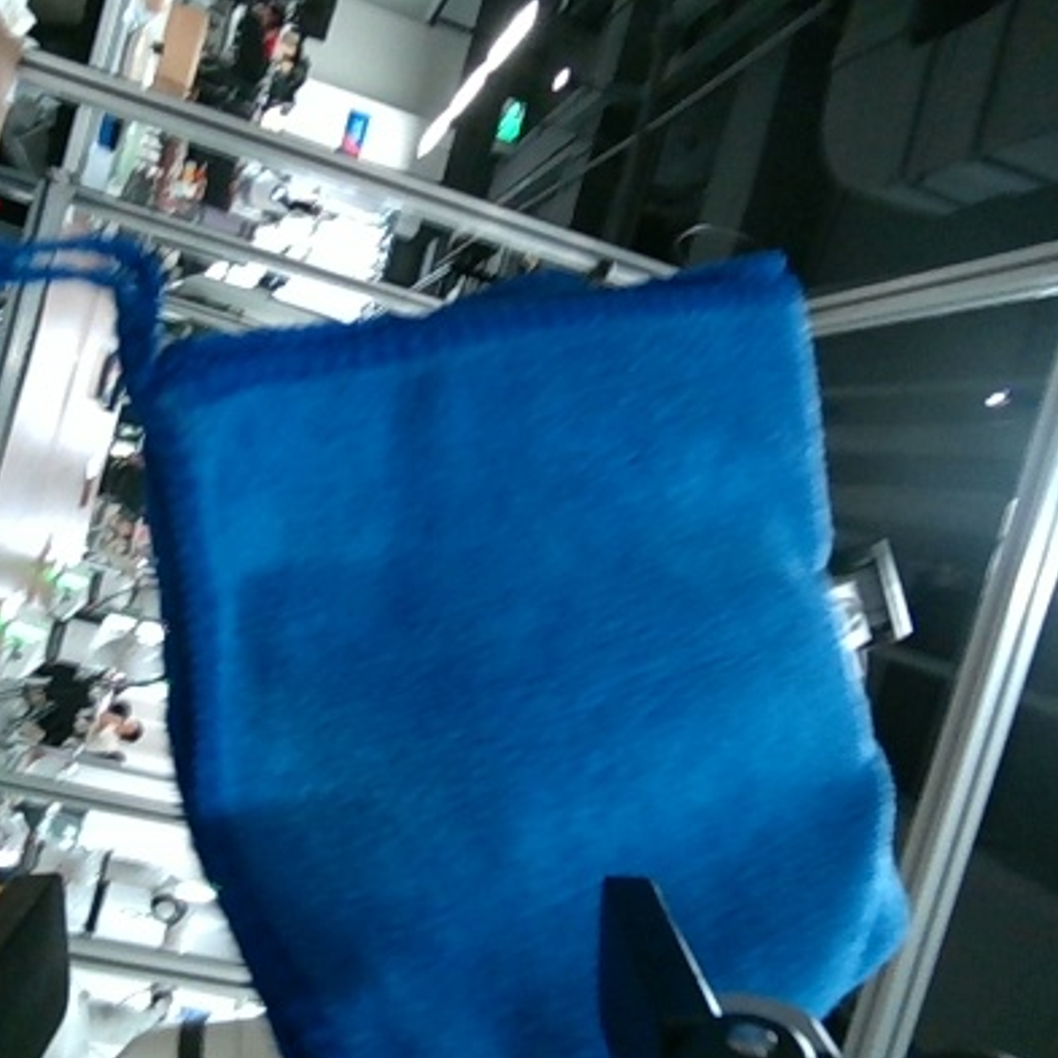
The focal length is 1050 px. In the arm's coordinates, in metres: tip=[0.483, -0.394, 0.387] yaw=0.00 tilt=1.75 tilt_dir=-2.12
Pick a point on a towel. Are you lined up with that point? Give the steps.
Towel: pixel (507, 652)
Spot straight below the gripper: (333, 950)
Offset right in the picture ~ 0.034 m
Offset up in the picture ~ -0.040 m (measured parallel to the ground, though from here the point appears above the landing spot)
Picture right, in the arm's axes = (cos(yaw), sin(yaw)) = (cos(0.00), sin(0.00)) = (1.000, 0.000)
Picture up, in the arm's axes = (-sin(yaw), cos(yaw)) = (0.000, 1.000)
Move = offset right * picture right + offset up * picture up = 0.034 * (1.000, 0.000) + (-0.040) * (0.000, 1.000) = (0.034, -0.040) m
Target = tip + move = (0.483, -0.394) + (0.034, -0.040) = (0.517, -0.434) m
Distance to move = sqrt(0.034**2 + (-0.040)**2) = 0.052 m
Lined up (within 0.02 m)? 0.052 >= 0.02, so no
